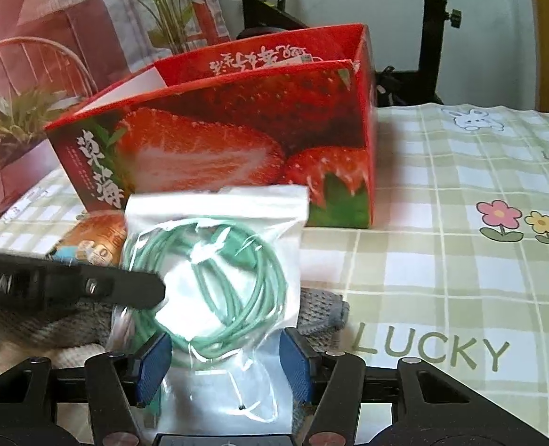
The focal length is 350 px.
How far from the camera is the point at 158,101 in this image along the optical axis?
0.815ft

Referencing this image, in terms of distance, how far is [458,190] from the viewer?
28.4 cm

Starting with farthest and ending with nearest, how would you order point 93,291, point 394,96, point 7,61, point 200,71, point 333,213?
point 394,96
point 7,61
point 200,71
point 333,213
point 93,291

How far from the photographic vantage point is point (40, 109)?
1.953ft

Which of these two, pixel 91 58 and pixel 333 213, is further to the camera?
pixel 91 58

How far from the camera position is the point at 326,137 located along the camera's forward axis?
232 mm

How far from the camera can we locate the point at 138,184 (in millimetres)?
312

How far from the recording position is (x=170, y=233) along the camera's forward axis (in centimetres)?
15.8

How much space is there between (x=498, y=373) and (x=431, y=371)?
4.49 inches

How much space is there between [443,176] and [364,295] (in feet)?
0.54

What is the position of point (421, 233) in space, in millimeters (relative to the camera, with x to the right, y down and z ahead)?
(113, 6, 253)

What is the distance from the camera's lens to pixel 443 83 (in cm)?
112.1

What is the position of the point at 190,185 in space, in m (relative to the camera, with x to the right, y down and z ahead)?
(-0.071, -0.033, 0.294)

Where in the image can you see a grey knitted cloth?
(317, 308)

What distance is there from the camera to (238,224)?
0.17m

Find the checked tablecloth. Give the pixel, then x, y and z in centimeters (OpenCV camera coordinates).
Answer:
[477, 266], at (14.2, 2.6, 21.3)

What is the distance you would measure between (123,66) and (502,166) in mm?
816

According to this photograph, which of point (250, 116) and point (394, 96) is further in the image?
point (394, 96)

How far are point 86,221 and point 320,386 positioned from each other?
0.29m
